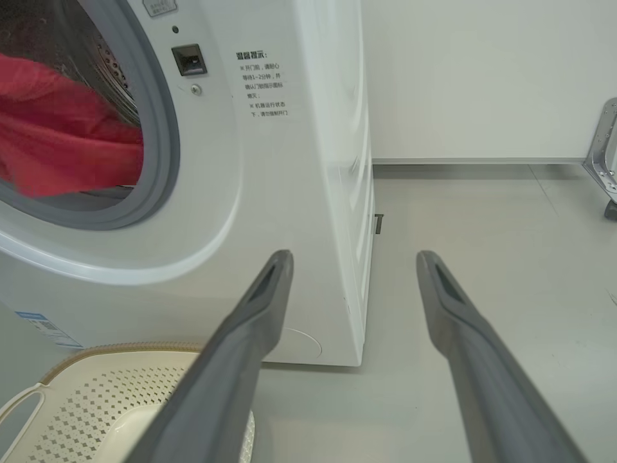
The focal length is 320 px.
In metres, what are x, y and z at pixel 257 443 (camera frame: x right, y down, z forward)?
(-0.070, 0.291, 0.440)

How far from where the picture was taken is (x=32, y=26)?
1.667 feet

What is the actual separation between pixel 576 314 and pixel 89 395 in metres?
0.77

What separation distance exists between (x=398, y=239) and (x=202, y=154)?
517 mm

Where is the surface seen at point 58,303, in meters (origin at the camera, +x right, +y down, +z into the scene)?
(-0.366, 0.106, 0.488)

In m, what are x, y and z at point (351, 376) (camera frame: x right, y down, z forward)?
(0.065, 0.224, 0.486)

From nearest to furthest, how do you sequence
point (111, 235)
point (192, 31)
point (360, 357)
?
point (192, 31) → point (111, 235) → point (360, 357)

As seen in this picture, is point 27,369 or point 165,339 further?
point 27,369

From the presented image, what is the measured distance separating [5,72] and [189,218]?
0.18m

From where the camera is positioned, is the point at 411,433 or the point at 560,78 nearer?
the point at 411,433

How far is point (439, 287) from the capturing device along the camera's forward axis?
0.278 feet

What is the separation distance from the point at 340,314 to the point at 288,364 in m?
0.19

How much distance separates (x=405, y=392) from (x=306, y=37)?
463 millimetres

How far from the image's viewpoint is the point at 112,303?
45.6 centimetres

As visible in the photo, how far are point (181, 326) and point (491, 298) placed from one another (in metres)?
0.52

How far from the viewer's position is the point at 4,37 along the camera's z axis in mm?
460

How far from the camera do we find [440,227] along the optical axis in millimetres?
712

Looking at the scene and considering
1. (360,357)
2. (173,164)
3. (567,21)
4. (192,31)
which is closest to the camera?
(192,31)

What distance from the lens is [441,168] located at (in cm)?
89.7

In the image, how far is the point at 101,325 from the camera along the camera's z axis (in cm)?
50.9

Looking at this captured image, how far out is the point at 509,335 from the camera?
0.49 meters

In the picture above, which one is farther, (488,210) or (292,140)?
(488,210)

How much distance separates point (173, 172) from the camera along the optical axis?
308 millimetres
